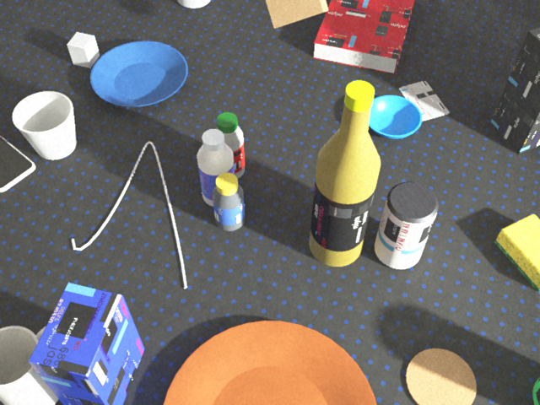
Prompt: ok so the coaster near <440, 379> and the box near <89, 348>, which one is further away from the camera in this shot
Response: the coaster

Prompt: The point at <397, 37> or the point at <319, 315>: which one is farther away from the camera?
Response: the point at <397, 37>

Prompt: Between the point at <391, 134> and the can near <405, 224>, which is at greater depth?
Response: the point at <391, 134>

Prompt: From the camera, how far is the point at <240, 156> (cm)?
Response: 92.8 centimetres

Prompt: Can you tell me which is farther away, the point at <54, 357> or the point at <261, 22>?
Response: the point at <261, 22>

